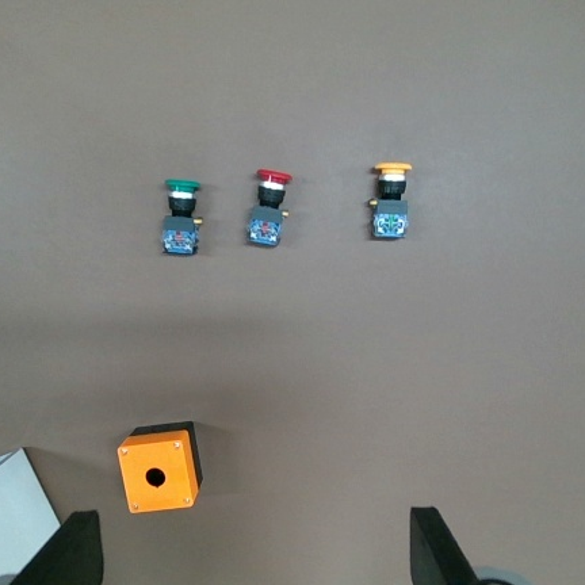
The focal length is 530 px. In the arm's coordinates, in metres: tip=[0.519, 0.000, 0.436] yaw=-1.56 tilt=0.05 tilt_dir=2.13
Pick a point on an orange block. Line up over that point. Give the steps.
Orange block: pixel (159, 459)
Where the gripper would land: (295, 323)
Gap right in the picture ~ -0.149 m
Gap up in the picture ~ -0.139 m
Picture right, in the arm's axes = (cos(yaw), sin(yaw)) = (cos(-1.56), sin(-1.56)) = (0.011, -1.000)
Picture up, in the arm's axes = (-sin(yaw), cos(yaw)) = (1.000, 0.011)
Move = gap right * picture right + gap up * picture up = -0.149 * (0.011, -1.000) + (-0.139) * (1.000, 0.011) = (-0.141, 0.147) m
Target = tip + move = (0.519, 0.000) + (-0.141, 0.147) = (0.378, 0.147) m
Length of the move = sqrt((-0.141)**2 + 0.147**2) = 0.204 m
Lined up before the move (within 0.02 m)? 0.204 >= 0.02, so no
